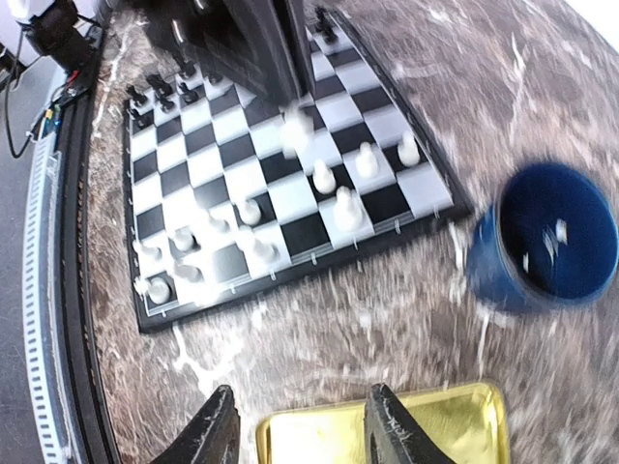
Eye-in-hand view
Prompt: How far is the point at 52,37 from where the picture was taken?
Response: roughly 337mm

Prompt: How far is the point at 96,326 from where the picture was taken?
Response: roughly 270mm

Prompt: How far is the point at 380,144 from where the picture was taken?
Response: roughly 253mm

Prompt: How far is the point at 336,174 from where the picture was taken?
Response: roughly 252mm

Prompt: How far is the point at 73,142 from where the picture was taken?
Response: roughly 366mm

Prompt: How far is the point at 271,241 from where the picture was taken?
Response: roughly 244mm

